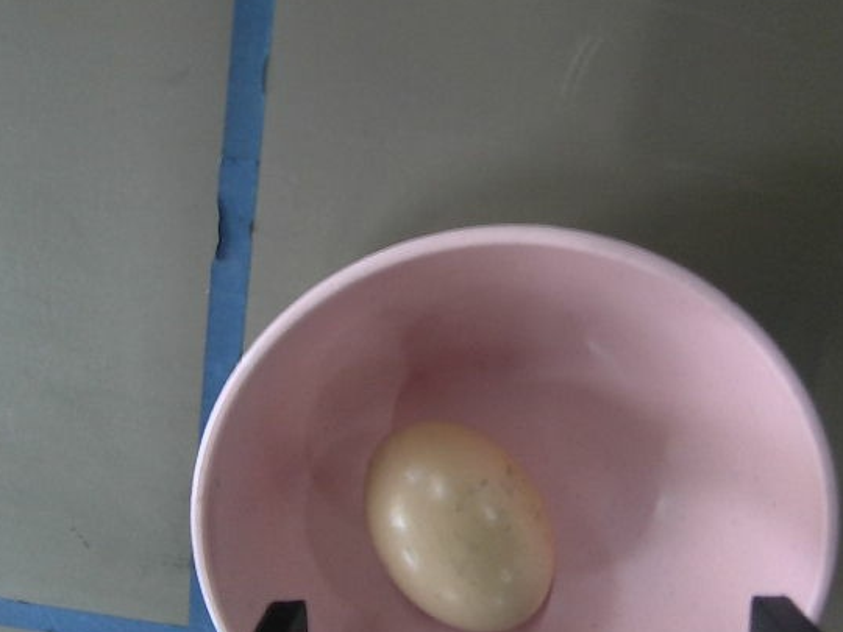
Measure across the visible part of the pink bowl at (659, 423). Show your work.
Actual span ≈ 13.0 cm
Opposite edges: (195, 477), (831, 477)
Span in the image = 831 − 195 = 636 px
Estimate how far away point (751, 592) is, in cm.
16.7
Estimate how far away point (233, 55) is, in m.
0.18
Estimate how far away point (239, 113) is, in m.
0.18
